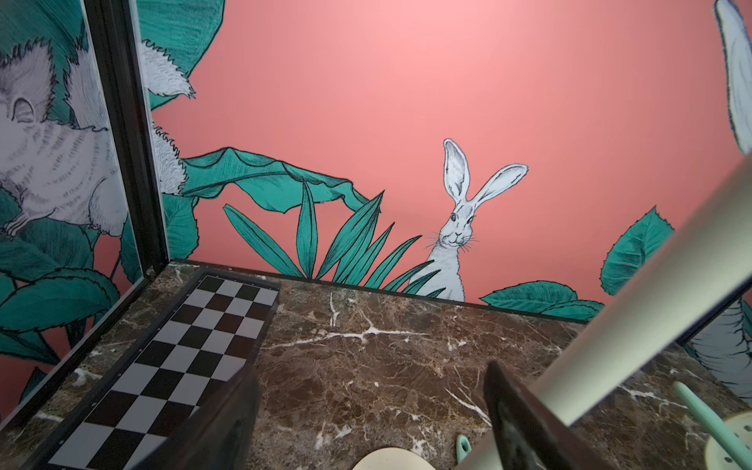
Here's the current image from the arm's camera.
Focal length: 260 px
the checkerboard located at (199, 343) side relative to gripper (left/right) ... Left
